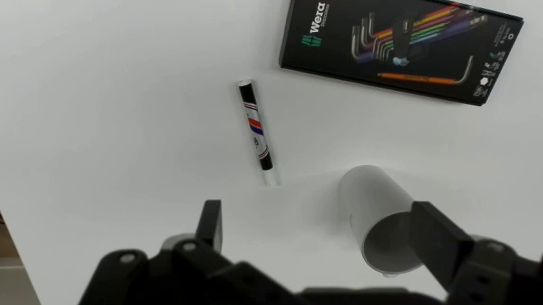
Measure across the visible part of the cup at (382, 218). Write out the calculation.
Actual size ≈ 14.5 cm
Opposite edges: (364, 165), (401, 273)
Size in pixels = √((401 − 364)² + (273 − 165)²) = 114 px
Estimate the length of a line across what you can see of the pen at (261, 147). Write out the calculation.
Actual size ≈ 14.6 cm
Opposite edges: (243, 80), (272, 185)
Size in pixels = √((272 − 243)² + (185 − 80)²) = 109 px
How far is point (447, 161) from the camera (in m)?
0.474
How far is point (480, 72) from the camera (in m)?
0.392
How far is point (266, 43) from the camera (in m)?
0.406
